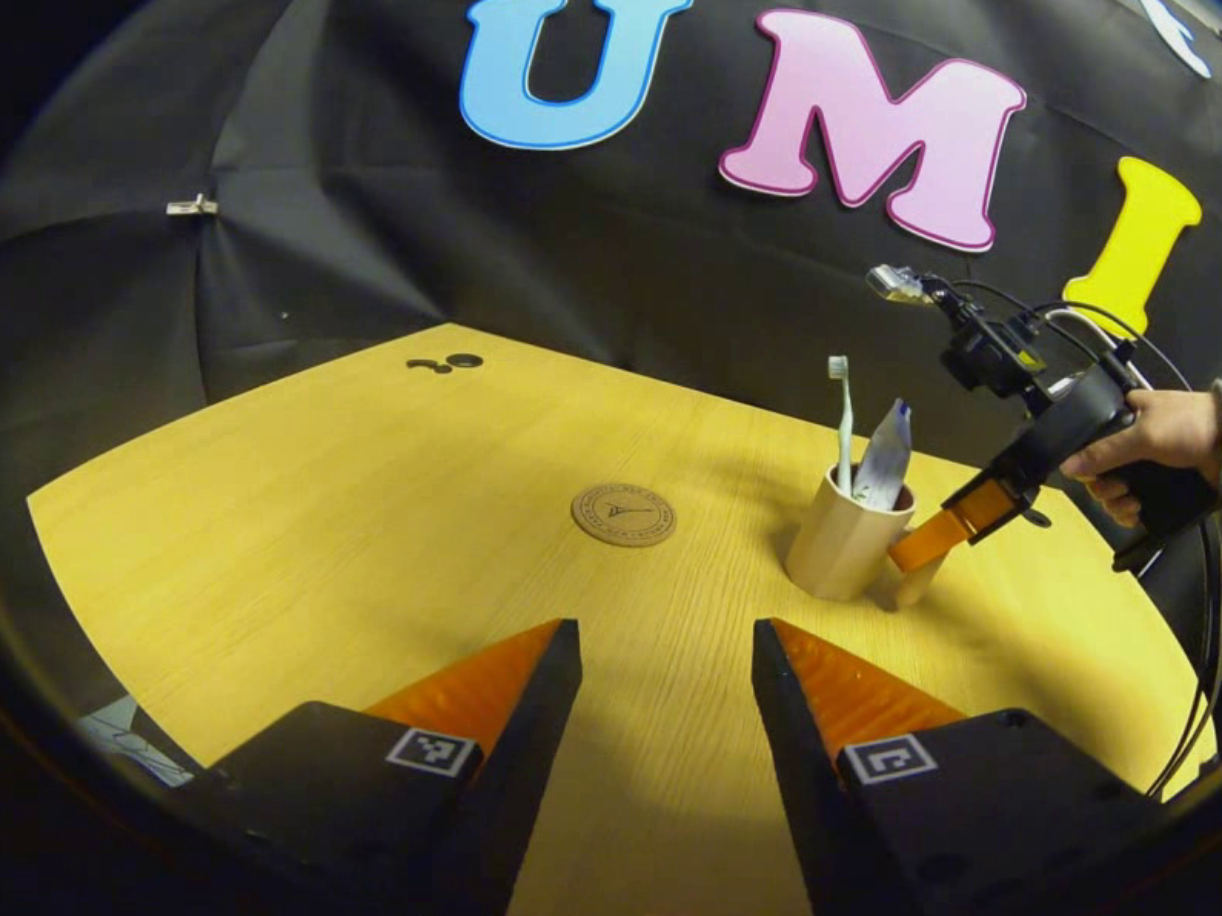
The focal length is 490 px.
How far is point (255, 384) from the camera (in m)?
0.630
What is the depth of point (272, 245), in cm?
56.8
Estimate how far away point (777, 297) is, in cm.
62.0
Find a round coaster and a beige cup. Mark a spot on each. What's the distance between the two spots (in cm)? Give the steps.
Round coaster: pixel (620, 511), depth ≈ 42.1 cm
Beige cup: pixel (844, 538), depth ≈ 34.6 cm
Gap across the image ≈ 17.7 cm
Depth gap = 42.1 - 34.6 = 7.5 cm
Straight-line distance = √(gap across the image² + depth gap²) = √(17.7² + 7.5²) = 19.2 cm
